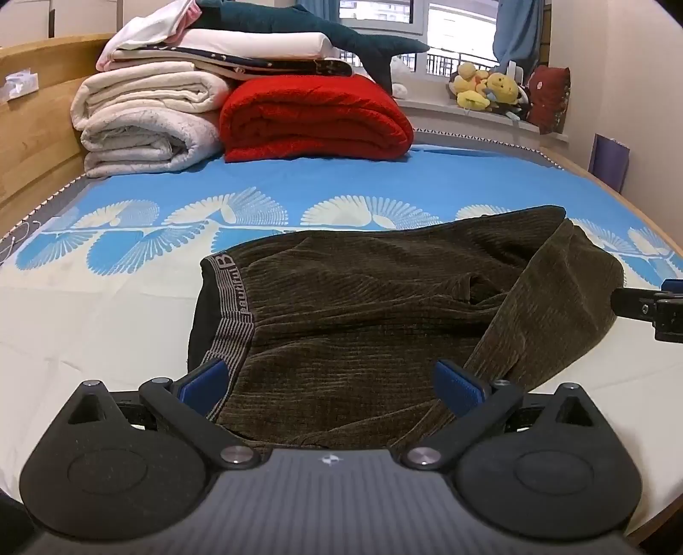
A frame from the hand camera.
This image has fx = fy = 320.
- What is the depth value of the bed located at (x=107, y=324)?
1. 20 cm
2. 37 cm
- 2
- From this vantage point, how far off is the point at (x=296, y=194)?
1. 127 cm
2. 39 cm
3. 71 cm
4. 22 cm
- 3
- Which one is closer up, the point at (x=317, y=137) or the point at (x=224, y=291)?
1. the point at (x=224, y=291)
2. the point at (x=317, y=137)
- 1
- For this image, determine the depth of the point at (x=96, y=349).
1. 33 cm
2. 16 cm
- 1
